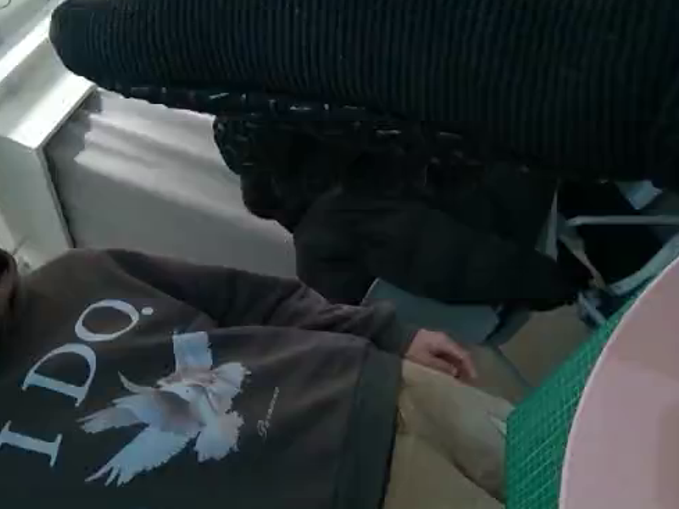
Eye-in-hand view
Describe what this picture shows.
A sideways view of a seated person in a printed dark top and tan trousers, with black ribbed and padded material beside them and a pink and green object in the corner.
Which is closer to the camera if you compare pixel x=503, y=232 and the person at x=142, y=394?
person at x=142, y=394
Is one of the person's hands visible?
Yes, a hand can be seen at the end of the sleeve.
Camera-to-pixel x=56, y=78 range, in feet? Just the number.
10.2
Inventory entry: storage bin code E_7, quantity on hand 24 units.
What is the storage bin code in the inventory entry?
E_7
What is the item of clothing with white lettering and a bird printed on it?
A dark sweatshirt
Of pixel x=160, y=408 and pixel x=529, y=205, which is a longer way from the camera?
pixel x=529, y=205
